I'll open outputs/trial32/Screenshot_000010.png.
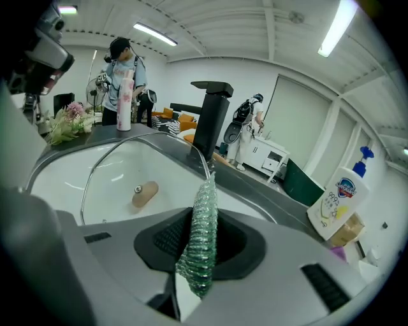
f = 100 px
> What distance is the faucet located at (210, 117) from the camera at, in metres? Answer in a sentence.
It's 0.19 m away.
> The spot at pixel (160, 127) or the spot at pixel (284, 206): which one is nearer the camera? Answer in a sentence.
The spot at pixel (284, 206) is the nearer one.
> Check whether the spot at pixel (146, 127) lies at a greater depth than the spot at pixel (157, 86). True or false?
false
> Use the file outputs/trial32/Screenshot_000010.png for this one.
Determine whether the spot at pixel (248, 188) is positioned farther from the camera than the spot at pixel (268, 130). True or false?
false
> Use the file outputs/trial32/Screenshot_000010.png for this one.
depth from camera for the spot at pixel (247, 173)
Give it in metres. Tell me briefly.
2.02 m, roughly.
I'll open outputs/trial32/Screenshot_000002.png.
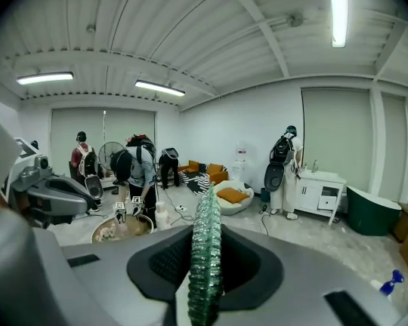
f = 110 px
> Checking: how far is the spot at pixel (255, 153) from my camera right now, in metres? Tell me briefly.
Approximately 2.60 m.
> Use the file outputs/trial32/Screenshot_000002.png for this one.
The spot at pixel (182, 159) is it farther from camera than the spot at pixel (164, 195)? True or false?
true
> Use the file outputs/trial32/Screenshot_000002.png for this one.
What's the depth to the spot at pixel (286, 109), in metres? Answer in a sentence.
The camera is 2.01 m from the spot at pixel (286, 109).
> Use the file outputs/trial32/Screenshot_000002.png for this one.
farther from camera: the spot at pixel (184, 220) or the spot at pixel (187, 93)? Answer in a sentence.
The spot at pixel (187, 93) is further away.
